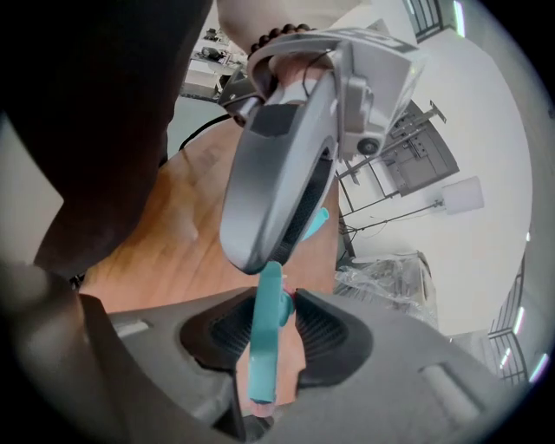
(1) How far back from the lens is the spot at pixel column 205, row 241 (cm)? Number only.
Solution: 24.1
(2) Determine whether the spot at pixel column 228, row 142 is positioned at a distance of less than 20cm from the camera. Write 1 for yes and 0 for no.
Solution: 0
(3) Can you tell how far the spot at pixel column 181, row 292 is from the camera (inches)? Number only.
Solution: 7.4
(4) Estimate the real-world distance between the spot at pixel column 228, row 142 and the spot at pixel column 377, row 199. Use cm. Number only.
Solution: 158.7
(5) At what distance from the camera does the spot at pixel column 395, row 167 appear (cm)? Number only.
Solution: 97.5
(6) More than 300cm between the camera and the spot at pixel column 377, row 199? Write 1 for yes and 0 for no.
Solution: 0
